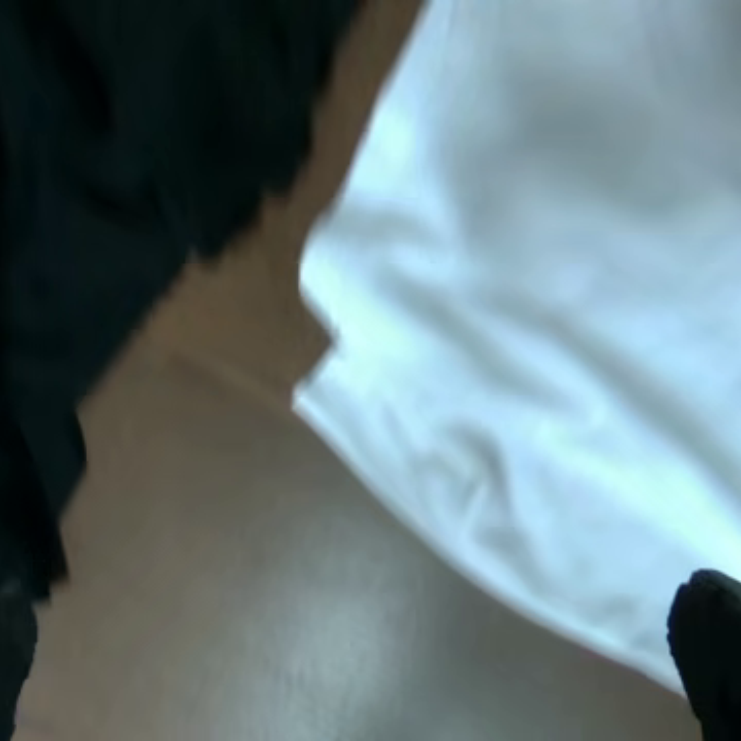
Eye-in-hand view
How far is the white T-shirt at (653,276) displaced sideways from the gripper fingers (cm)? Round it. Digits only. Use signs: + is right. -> 12
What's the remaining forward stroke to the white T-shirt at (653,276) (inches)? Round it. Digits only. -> 7
